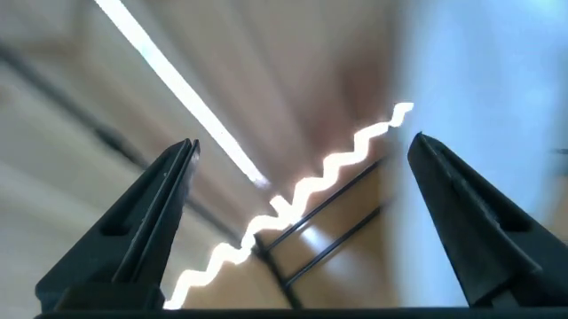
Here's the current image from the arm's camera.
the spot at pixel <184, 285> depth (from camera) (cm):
120.4
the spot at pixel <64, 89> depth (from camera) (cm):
59.3
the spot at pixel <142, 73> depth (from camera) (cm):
64.4
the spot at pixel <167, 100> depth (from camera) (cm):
70.8
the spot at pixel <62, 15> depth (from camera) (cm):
53.8
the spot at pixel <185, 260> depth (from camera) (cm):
109.2
